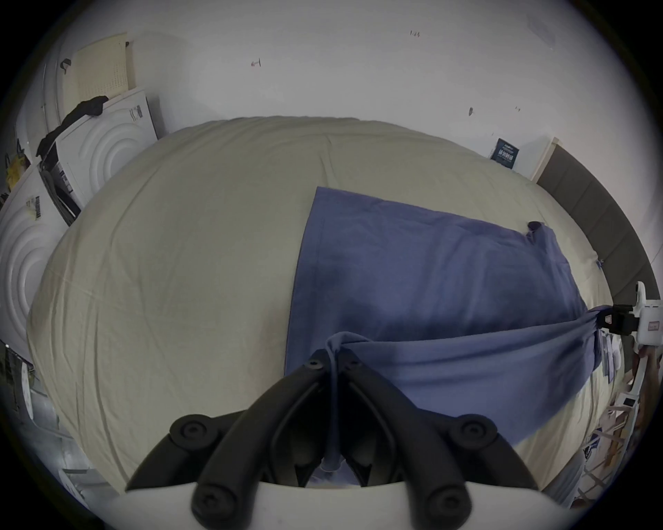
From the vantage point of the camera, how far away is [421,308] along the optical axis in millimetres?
183

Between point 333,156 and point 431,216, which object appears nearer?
point 431,216

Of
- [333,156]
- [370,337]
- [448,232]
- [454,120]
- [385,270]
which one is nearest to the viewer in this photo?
[370,337]

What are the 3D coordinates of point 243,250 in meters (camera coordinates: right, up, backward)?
(-0.101, 0.017, -0.210)

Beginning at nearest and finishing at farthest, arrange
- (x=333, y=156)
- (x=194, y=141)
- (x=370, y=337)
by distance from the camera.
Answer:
(x=370, y=337), (x=333, y=156), (x=194, y=141)

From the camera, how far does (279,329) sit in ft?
0.537

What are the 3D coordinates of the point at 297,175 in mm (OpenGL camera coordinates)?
(-58, 153, -307)

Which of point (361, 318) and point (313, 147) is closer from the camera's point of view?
point (361, 318)

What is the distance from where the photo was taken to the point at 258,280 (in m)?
0.190

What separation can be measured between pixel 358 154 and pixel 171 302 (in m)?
0.428

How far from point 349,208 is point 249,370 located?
0.224m

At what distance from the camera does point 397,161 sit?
0.382 meters

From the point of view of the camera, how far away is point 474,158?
52.9 centimetres

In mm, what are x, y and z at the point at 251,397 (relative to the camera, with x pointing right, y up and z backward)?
(-65, -107, -127)

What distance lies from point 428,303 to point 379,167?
284 mm

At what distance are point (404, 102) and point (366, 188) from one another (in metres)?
0.714

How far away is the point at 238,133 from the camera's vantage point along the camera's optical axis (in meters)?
0.471

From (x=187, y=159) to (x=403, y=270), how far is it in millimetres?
556

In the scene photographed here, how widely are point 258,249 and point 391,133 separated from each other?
1.980 feet

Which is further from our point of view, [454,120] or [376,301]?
[454,120]

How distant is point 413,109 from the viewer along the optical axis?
63.3cm

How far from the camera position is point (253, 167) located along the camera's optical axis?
323 mm

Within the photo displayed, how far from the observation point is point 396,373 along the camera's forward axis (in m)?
0.137
